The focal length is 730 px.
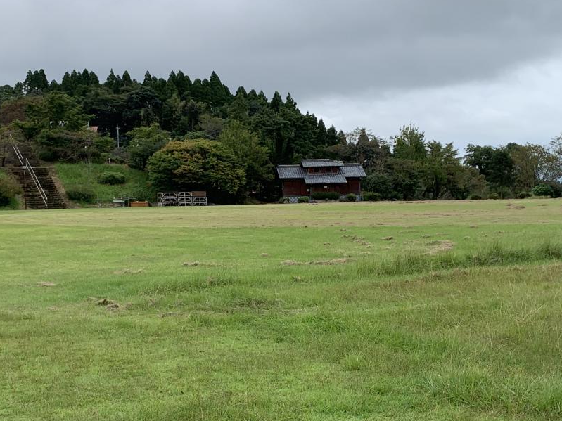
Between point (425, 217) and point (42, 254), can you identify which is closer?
point (42, 254)

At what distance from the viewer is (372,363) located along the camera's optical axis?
6045mm

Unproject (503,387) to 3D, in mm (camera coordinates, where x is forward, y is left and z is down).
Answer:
(5202, -1574, 1259)

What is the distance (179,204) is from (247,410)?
168 feet

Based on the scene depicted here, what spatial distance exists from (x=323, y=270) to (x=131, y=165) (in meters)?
51.7

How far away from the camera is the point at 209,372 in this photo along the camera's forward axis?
5943 mm

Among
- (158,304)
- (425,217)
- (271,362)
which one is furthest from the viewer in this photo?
(425,217)

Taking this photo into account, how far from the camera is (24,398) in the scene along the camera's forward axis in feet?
17.1

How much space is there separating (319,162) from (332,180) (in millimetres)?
2385

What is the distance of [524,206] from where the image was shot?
37.1 m

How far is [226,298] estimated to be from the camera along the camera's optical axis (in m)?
9.25

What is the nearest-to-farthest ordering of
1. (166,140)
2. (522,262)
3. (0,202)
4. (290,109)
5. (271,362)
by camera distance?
(271,362) → (522,262) → (0,202) → (166,140) → (290,109)

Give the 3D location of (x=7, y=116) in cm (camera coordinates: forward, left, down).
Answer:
(7203, 2694, -924)

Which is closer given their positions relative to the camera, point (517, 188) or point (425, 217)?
point (425, 217)

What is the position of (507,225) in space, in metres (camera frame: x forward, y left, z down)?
(22.27, -6.80, 0.46)

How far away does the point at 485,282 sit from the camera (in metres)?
10.2

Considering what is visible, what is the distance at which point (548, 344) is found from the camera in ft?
21.0

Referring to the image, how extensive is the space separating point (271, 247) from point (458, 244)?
4.04 metres

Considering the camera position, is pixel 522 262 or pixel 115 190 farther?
pixel 115 190

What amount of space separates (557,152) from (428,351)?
70.5 m

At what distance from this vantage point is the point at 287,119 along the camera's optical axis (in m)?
75.0

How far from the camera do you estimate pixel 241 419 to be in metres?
4.73

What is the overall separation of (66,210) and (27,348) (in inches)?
1543
